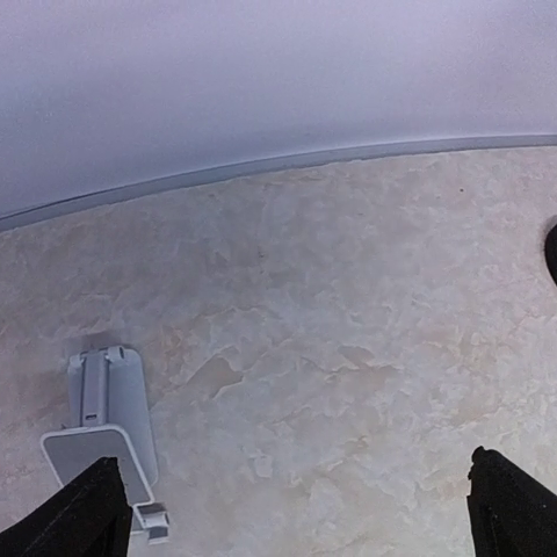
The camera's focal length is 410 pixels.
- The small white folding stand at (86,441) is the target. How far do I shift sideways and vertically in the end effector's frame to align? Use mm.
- You'd move 131 mm left and 103 mm down.
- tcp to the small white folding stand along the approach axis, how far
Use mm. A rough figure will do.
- 94 mm forward.
